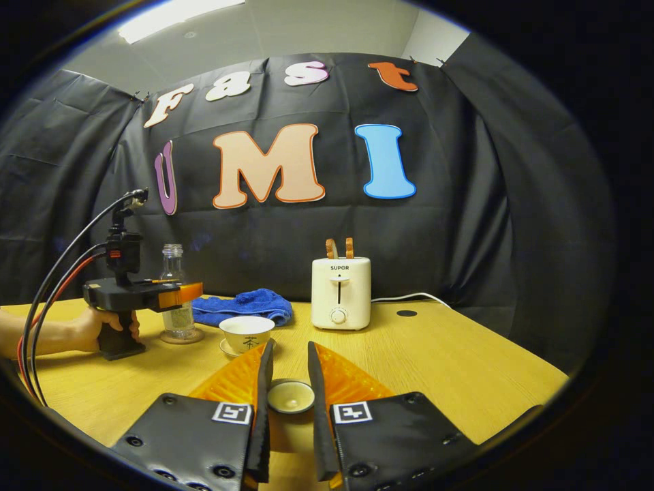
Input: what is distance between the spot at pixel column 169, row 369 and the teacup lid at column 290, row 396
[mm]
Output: 257 mm.
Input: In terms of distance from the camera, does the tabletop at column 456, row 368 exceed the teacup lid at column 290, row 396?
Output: Yes.
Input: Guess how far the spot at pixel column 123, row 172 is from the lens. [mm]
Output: 657 mm.
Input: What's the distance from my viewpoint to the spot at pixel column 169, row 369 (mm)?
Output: 200 mm.
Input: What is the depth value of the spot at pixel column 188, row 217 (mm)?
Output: 683 mm.
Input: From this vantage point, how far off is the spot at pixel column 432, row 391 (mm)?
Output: 184 mm.
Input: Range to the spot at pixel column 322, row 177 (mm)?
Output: 651 mm.
